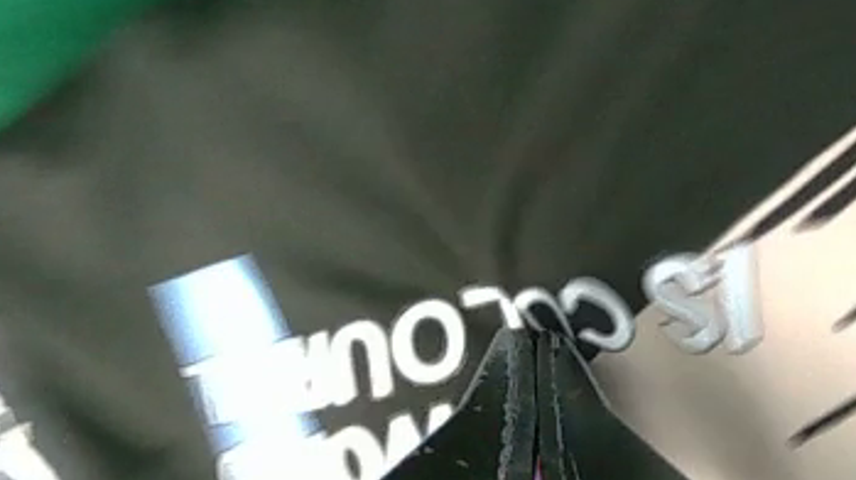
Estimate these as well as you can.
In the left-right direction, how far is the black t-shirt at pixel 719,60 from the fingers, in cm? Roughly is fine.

3 cm right

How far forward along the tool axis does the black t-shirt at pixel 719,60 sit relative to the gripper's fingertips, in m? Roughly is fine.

0.03 m

